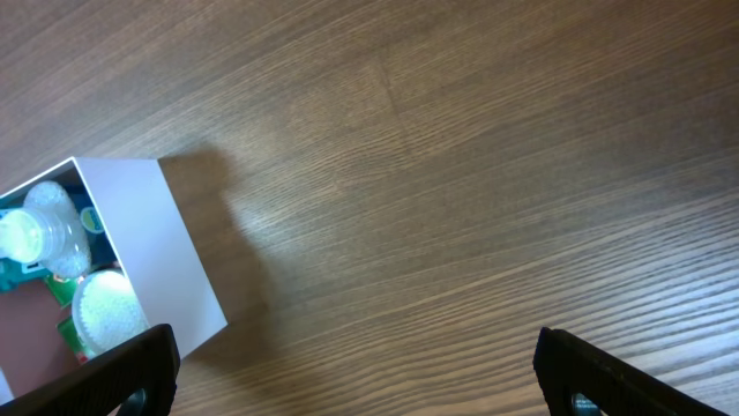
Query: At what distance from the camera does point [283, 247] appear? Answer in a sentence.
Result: Point [283, 247] lies at roughly 37.1 cm from the camera.
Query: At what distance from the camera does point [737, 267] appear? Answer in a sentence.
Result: Point [737, 267] lies at roughly 29.8 cm from the camera.
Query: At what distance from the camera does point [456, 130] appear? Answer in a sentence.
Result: Point [456, 130] lies at roughly 32.9 cm from the camera.
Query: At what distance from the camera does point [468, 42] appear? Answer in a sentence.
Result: Point [468, 42] lies at roughly 32.0 cm from the camera.
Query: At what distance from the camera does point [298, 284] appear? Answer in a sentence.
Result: Point [298, 284] lies at roughly 37.1 cm from the camera.
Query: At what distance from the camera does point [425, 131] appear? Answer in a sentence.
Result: Point [425, 131] lies at roughly 33.4 cm from the camera.
